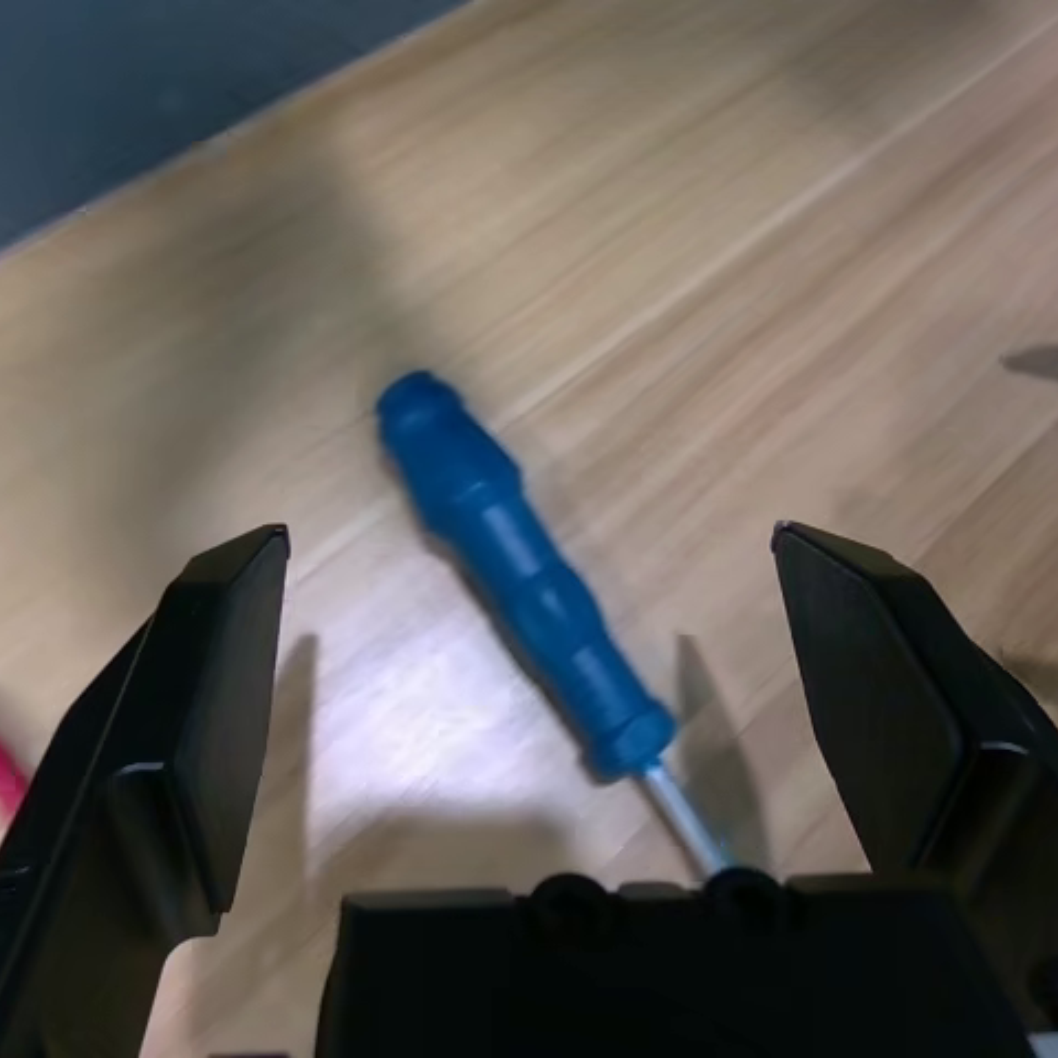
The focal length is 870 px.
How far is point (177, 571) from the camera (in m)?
0.178
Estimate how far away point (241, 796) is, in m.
0.101
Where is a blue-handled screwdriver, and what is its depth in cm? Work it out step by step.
Pixel: (461, 479)
Endpoints: (518, 651), (593, 605)
Apparent size = sqrt((593 - 518)**2 + (651 - 605)**2) = 88 px
Physical size ~ 1.8 cm
Distance = focal length * physical size / apparent size = 870 * 1.8 / 88 = 17.8 cm
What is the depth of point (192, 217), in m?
0.205
